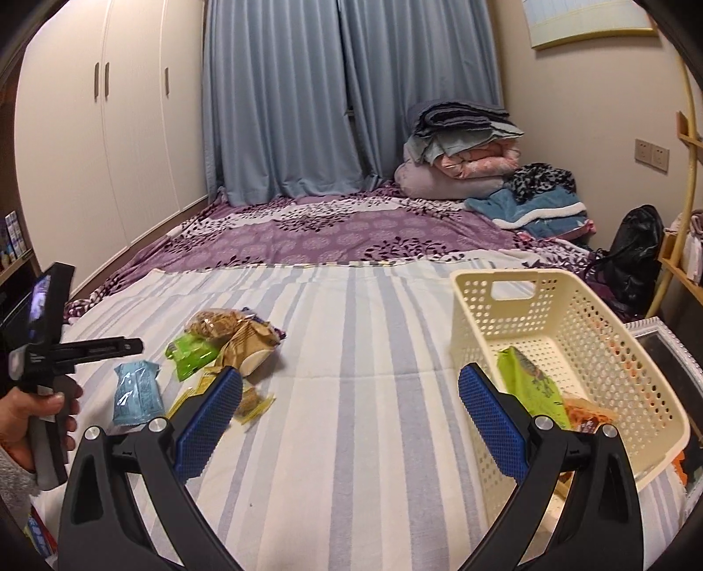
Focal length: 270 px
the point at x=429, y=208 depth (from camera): 114.4 centimetres
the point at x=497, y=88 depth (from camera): 114.8 centimetres
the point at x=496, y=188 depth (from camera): 115.5 centimetres
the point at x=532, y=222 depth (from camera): 90.9 centimetres
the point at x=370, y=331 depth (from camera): 39.2 centimetres
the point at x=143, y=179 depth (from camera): 88.9 centimetres
